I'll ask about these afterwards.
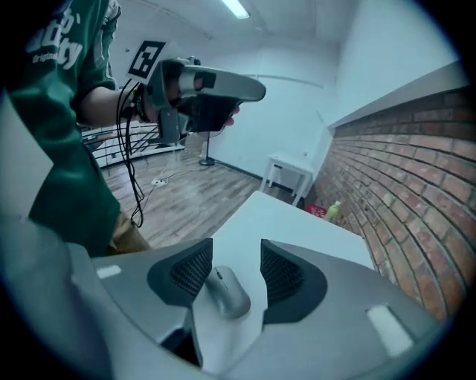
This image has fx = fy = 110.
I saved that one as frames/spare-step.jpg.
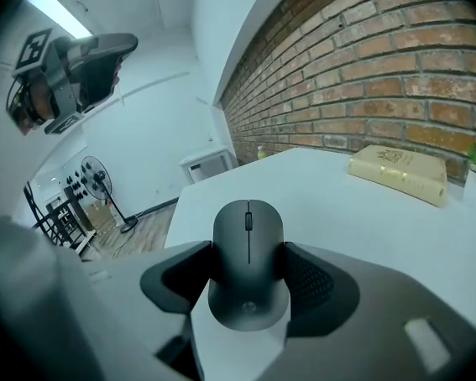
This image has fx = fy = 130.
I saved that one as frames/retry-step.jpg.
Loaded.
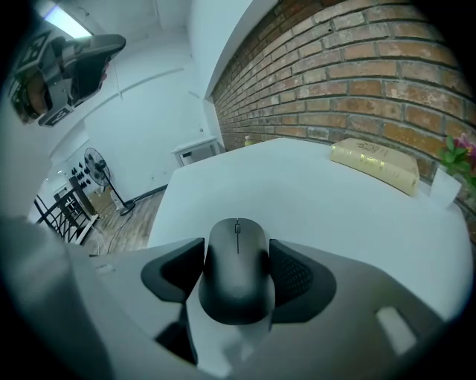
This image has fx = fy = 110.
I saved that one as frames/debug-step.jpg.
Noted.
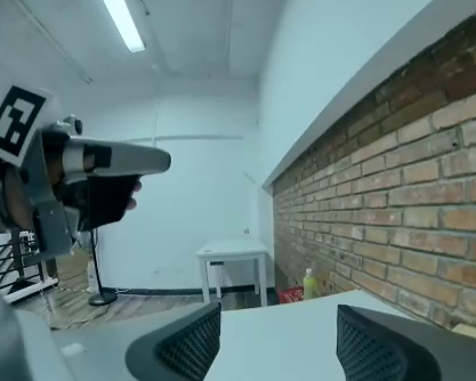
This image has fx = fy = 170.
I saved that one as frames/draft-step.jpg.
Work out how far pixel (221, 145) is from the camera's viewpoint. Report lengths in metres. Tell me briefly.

Approximately 2.376 metres.

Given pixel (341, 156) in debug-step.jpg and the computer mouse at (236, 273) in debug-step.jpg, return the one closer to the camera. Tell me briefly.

The computer mouse at (236, 273) in debug-step.jpg is nearer.

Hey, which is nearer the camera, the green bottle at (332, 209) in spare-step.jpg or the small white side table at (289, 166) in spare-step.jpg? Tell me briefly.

The green bottle is nearer the lens.

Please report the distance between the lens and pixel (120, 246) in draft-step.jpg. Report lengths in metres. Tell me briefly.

Pixel (120, 246) in draft-step.jpg sits about 2.177 metres away.

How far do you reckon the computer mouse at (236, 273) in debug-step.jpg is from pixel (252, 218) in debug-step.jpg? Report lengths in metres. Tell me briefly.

0.099 metres

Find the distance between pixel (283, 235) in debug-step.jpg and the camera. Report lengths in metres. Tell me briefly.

The depth is 0.127 metres.

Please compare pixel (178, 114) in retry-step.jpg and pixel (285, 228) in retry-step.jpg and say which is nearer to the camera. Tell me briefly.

Pixel (285, 228) in retry-step.jpg, by the look of it.

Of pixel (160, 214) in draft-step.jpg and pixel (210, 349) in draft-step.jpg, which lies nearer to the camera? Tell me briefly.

Pixel (210, 349) in draft-step.jpg sits closer.

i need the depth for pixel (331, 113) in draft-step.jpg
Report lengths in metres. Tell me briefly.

0.596 metres or so.

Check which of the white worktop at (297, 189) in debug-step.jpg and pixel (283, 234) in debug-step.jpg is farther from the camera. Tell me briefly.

I think the white worktop at (297, 189) in debug-step.jpg.

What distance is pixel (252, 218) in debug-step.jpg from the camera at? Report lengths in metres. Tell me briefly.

Roughly 0.162 metres from the viewpoint.

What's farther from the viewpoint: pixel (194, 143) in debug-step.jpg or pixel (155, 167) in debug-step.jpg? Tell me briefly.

Pixel (155, 167) in debug-step.jpg, by depth.

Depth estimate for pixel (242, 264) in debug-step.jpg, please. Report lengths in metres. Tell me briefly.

That's 0.072 metres.

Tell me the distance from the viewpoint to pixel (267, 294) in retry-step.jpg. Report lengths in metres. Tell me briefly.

Around 0.084 metres.

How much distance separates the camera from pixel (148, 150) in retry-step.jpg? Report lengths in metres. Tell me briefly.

Around 1.867 metres.

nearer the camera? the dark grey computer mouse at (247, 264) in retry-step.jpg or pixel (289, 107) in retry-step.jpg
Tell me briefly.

It's the dark grey computer mouse at (247, 264) in retry-step.jpg.

